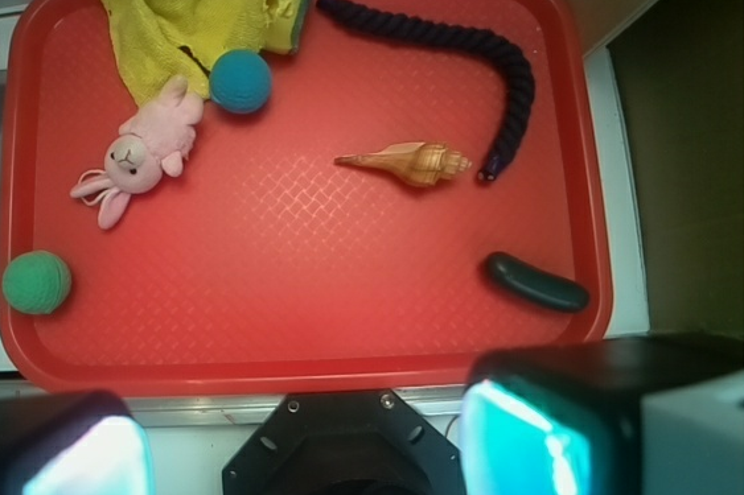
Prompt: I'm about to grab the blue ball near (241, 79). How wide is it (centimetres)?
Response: I'd estimate 3.8 centimetres.

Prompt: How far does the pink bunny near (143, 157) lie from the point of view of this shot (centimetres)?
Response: Roughly 26.7 centimetres from the viewpoint.

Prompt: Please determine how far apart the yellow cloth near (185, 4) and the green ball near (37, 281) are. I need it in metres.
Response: About 0.199 metres apart.

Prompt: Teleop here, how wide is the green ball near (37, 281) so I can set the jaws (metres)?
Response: Just about 0.040 metres.

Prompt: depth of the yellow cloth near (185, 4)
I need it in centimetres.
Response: Close to 27.5 centimetres.

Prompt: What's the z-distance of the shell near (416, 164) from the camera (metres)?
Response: It's roughly 0.276 metres from the lens.

